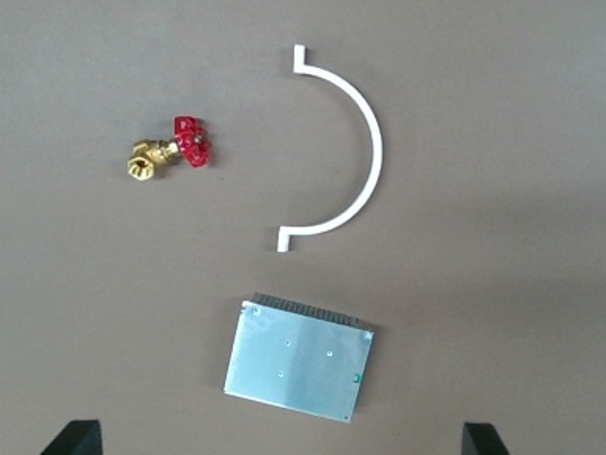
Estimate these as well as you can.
Q1. Given 1 meter, is pixel x=581, y=438 nearer the camera than that? Answer yes or no.
A1. yes

Q2. Pixel x=10, y=388: more than 1 meter from the lens or not? Answer yes or no.
A2. no

Q3. How far from the camera would you say pixel x=230, y=29 is in meters?
A3. 0.591 meters

Q4. What's the depth to pixel x=307, y=391 in meters?
A4. 0.602 meters

Q5. Can you tell how far pixel x=161, y=5 is from the camera in meters?
A5. 0.592 meters

Q6. I want to know how far pixel x=230, y=29 is from pixel x=353, y=30. Measure in meters.
A6. 0.119 meters

Q7. Distance of pixel x=307, y=391 relative to pixel x=416, y=303 in meters?
A7. 0.140 meters

Q8. depth of pixel x=416, y=303
Measure in meters.
A8. 0.619 meters

